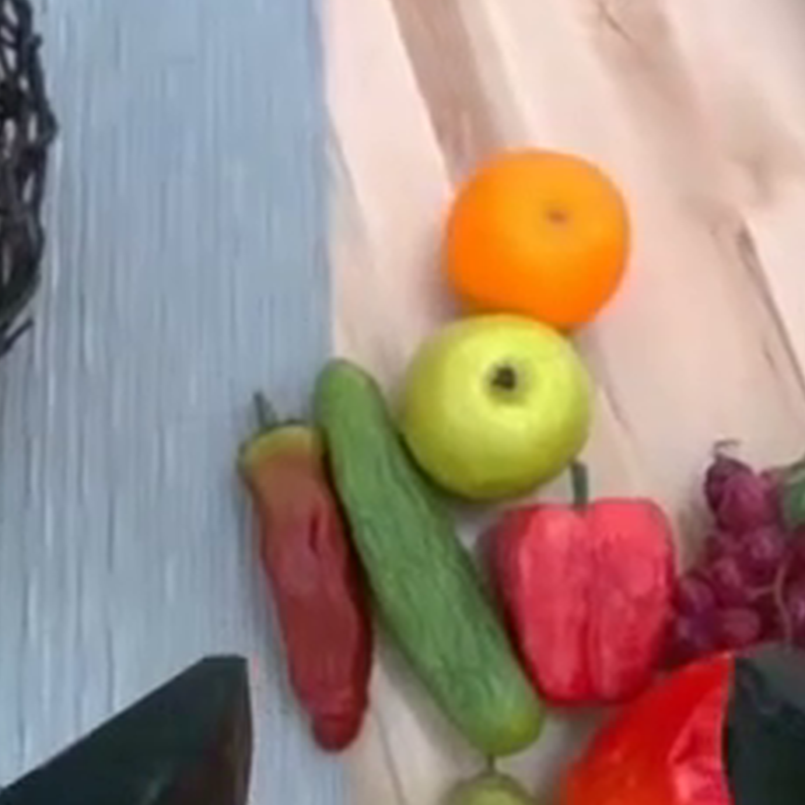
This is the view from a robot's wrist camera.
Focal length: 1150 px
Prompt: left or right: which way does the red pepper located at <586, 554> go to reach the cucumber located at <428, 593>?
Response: Left.

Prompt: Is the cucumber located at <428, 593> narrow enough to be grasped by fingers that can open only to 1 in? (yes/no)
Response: No.

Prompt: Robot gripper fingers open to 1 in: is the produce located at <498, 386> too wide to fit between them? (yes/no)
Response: Yes.

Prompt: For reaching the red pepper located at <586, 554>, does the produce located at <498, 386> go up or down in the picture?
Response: Down.

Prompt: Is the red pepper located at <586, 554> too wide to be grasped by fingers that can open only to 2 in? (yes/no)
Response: Yes.

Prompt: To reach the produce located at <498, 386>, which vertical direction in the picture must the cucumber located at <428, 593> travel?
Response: Up.

